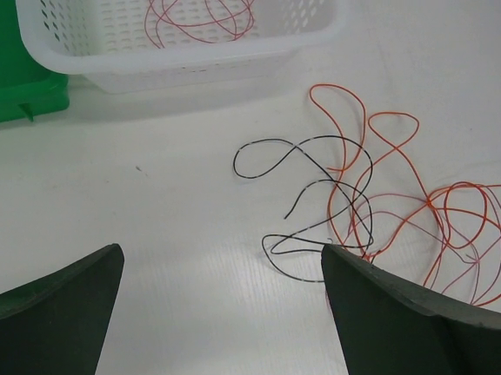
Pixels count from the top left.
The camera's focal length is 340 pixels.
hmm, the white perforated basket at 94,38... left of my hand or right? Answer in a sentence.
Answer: To line up with the white perforated basket at 94,38, the gripper must shift left.
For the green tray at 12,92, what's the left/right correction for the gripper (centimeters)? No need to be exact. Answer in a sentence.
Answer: Seen from the wrist camera, the green tray at 12,92 is offset from the fingertips by 18 cm to the left.
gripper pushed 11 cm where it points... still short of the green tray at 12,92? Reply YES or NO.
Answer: YES.
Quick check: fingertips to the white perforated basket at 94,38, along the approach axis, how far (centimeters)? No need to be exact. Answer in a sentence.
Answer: Along where the gripper points, the separation between its tips and the white perforated basket at 94,38 is 29 cm.
